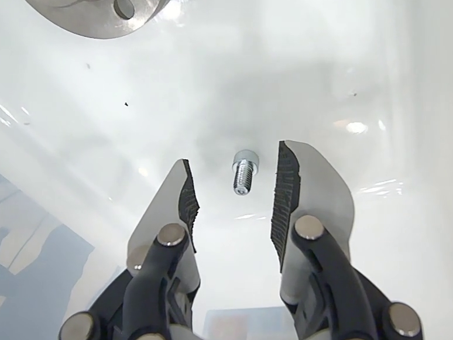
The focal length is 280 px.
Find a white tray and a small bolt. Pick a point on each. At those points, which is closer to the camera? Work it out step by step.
White tray: pixel (424, 43), depth ≈ 9.4 cm
Small bolt: pixel (244, 172), depth ≈ 13.1 cm
Depths: 9.4 < 13.1
Answer: white tray
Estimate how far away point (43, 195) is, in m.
0.174
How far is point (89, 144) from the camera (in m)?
0.142
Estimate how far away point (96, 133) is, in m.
0.137
